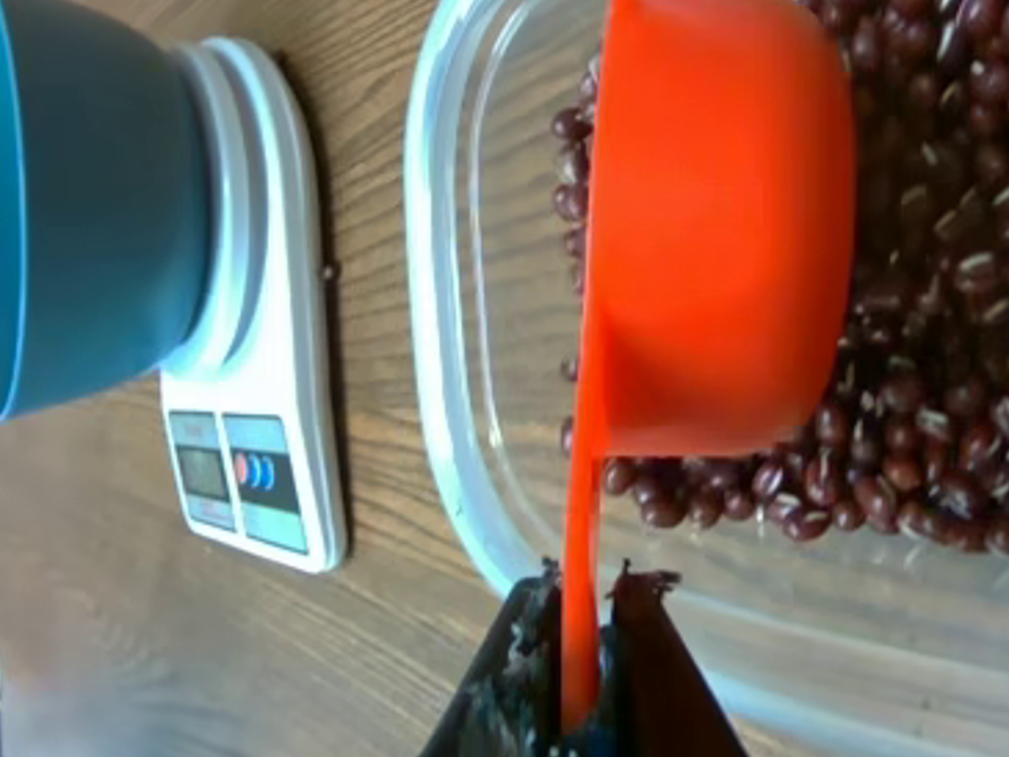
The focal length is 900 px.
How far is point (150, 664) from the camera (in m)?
0.550
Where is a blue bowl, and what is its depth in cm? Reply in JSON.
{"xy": [73, 120], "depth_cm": 28.8}
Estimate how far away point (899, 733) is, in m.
0.177
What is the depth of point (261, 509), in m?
0.369
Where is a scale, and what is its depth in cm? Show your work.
Location: (244, 374)
Edge pixels: (219, 39), (261, 556)
Size in pixels = sqrt((261 - 219)^2 + (556 - 39)^2) = 519 px
Physical size: about 21.5 cm
Distance = focal length * physical size / size in pixels = 900 * 21.5 / 519 = 37.3 cm
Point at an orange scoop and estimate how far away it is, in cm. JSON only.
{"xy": [722, 139], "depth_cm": 9.8}
